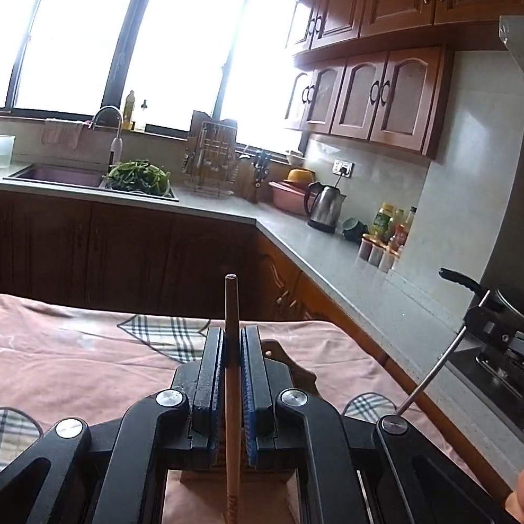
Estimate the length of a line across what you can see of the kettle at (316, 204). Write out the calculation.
Real span ≈ 19.5 cm
Opposite edges: (303, 200), (340, 212)
Apparent span = √((340 − 303)² + (212 − 200)²) = 39 px
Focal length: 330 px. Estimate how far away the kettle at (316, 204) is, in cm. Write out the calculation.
Depth = focal length × real span / apparent span = 330 × 19.5 / 39 = 165.0 cm
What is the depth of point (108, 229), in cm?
130.4
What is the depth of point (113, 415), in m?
0.384
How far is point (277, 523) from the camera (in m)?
0.280
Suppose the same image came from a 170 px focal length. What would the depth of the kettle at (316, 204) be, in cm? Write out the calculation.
Depth = focal length × real span / apparent span = 170 × 19.5 / 39 = 85.0 cm
